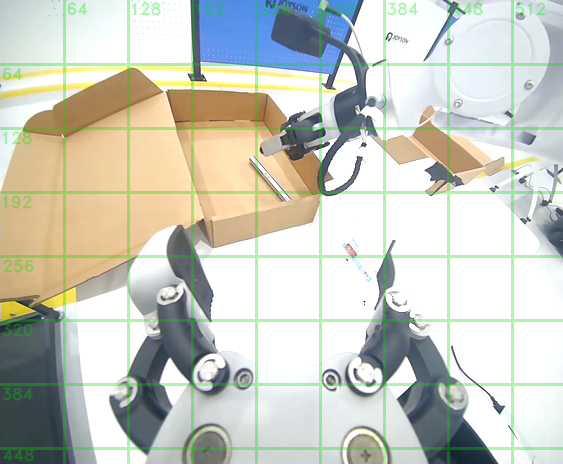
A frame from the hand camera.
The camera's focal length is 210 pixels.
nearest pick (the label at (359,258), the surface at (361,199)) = the label at (359,258)
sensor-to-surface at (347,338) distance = 26.9 centimeters
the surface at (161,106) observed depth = 35.6 centimeters
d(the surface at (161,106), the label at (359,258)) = 41.2 centimeters
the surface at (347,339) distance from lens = 26.8 centimeters
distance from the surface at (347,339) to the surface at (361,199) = 28.4 centimeters
